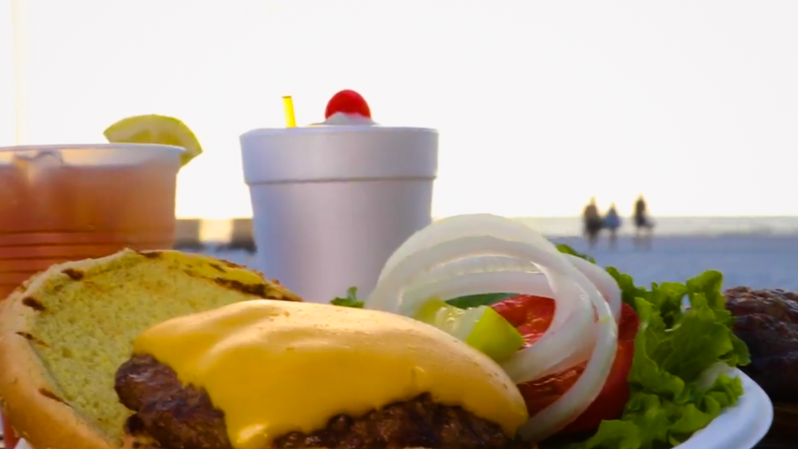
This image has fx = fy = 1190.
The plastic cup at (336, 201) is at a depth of 0.541 m.
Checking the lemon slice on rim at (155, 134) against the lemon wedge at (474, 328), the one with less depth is the lemon wedge.
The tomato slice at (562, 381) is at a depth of 0.398 m.
